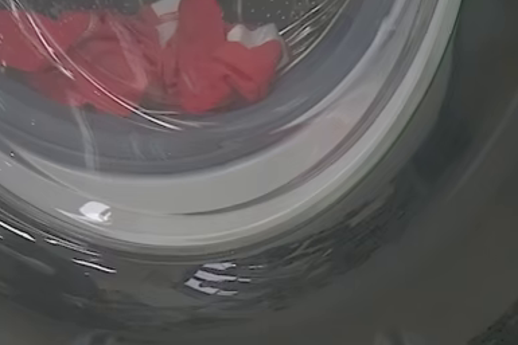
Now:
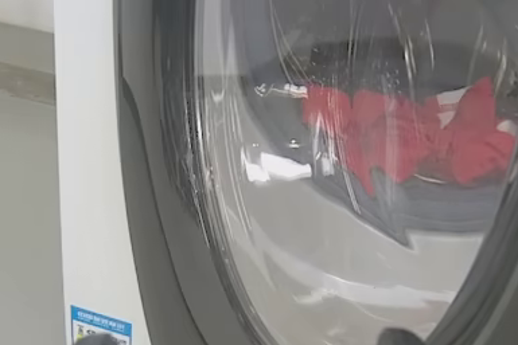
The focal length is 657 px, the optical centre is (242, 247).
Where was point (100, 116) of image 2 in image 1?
out of view
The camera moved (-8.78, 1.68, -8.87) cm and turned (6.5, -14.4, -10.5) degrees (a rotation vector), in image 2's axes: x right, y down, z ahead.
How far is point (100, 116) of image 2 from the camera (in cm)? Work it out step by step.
Same point in image 1: out of view, so can't triangulate
Depth ≈ 52.1 cm
